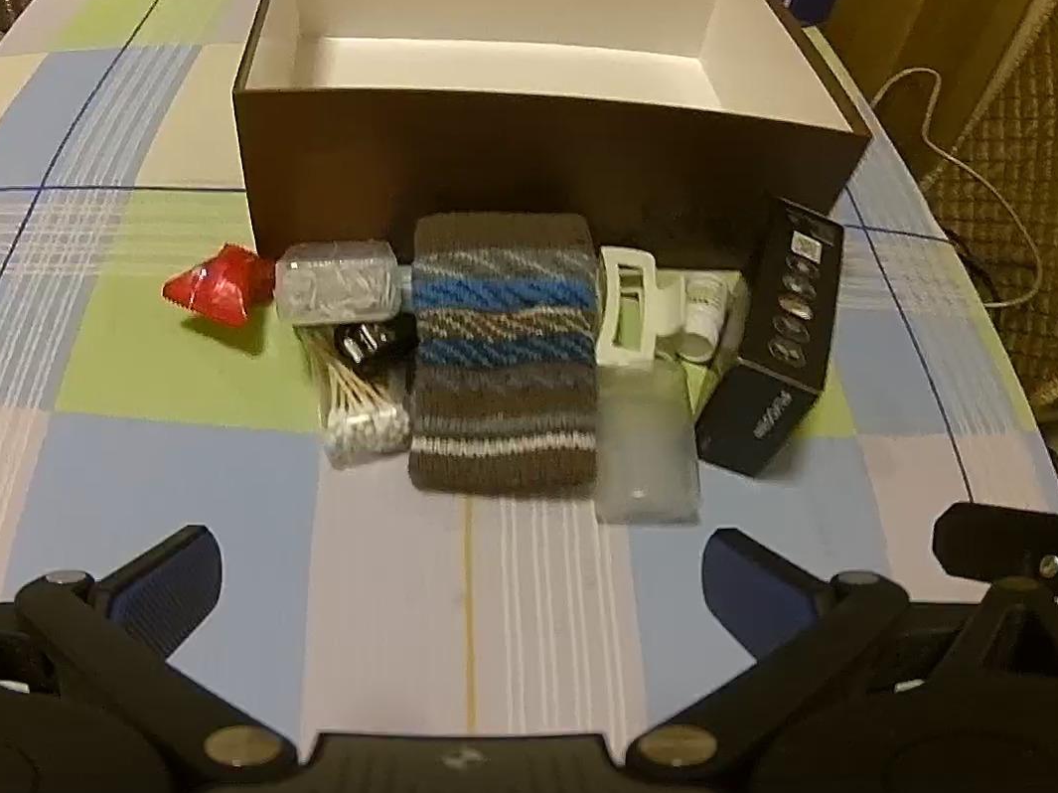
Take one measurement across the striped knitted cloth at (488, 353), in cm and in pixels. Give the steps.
Actual span ≈ 8.2 cm
Opposite edges: (417, 352), (593, 355)
Apparent span = √((593 − 417)² + (355 − 352)²) = 176 px
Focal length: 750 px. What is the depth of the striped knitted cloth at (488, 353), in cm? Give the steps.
Distance from the camera = focal length × actual span / apparent span = 750 × 8.2 / 176 = 34.9 cm
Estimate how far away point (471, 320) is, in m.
0.350
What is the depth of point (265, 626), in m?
0.294
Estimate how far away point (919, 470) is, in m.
0.367
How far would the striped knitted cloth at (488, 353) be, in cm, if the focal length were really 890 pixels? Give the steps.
Distance from the camera = focal length × actual span / apparent span = 890 × 8.2 / 176 = 41.5 cm
